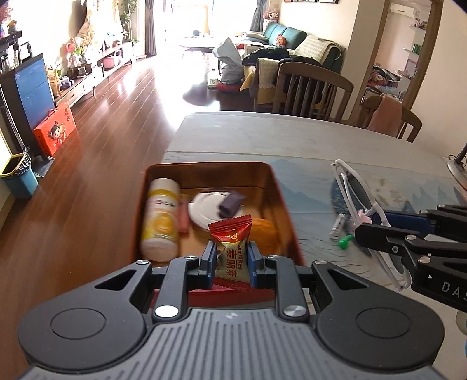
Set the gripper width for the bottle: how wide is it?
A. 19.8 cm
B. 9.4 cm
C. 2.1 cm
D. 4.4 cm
D
